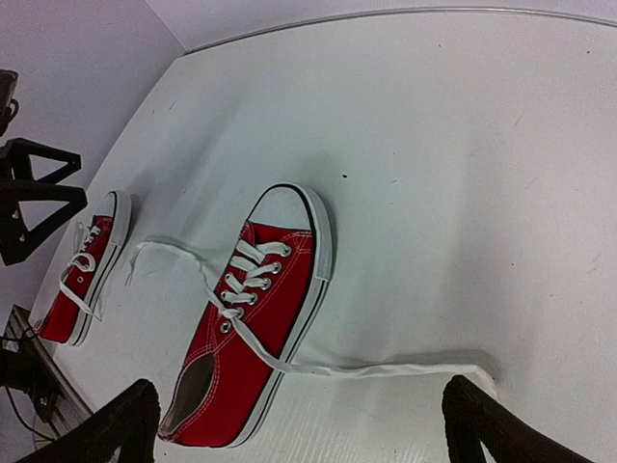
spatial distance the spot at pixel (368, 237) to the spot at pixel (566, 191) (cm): 19
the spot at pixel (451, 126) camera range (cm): 31
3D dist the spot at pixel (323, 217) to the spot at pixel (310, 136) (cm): 14
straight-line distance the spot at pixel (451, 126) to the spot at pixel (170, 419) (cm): 37
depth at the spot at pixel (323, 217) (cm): 29
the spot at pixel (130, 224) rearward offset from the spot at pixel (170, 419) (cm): 25
